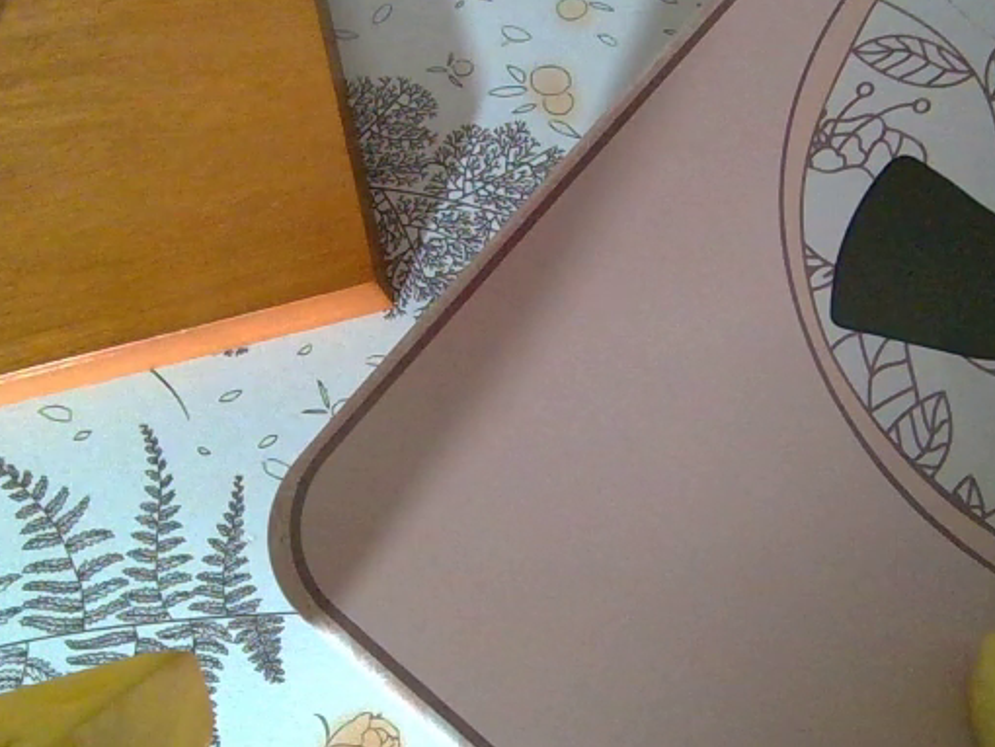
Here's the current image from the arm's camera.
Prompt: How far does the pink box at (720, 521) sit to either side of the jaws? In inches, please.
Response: right: 0.7

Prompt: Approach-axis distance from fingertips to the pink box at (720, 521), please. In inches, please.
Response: 0.4

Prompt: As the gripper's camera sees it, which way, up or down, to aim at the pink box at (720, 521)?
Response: up

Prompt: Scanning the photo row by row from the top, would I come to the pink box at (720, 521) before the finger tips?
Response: yes

